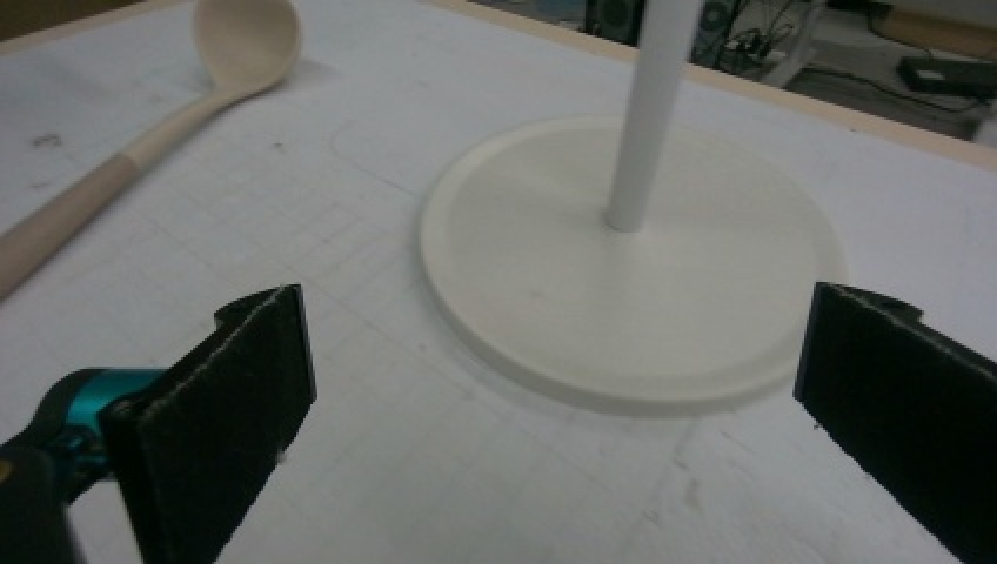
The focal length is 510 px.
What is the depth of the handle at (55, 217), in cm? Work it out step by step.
Physical size ≈ 1.9 cm
Edges: (45, 206), (71, 235)
Size in pixels = sqrt((71 - 45)^2 + (235 - 206)^2) = 39 px
Distance from the camera = focal length * physical size / size in pixels = 510 * 1.9 / 39 = 24.8 cm
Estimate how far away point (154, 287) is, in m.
0.25
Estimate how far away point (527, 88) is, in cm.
38.0
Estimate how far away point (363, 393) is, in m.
0.20
